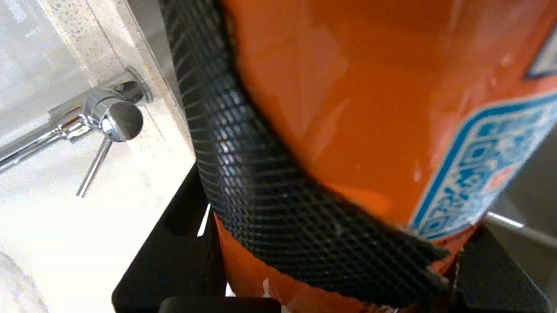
Report the depth value at the orange bottle at (x=365, y=84).
=> 5.1 cm
Is the spot at (x=447, y=219) or is the spot at (x=67, y=237) the farther one from the camera?
=> the spot at (x=67, y=237)
Distance of the orange bottle at (x=365, y=84) relative to the spot at (x=447, y=219)?
=> 3.4 cm
Which sits in front relative to the camera, the spot at (x=189, y=262) or the spot at (x=7, y=236)?
=> the spot at (x=189, y=262)
74 cm — is the spot at (x=61, y=57) closer than that to the camera?
=> yep
Find the depth of the spot at (x=390, y=93).
=> 5.1 cm
Between the spot at (x=67, y=237) and the spot at (x=7, y=236), how far is it?
=> 7.0 cm
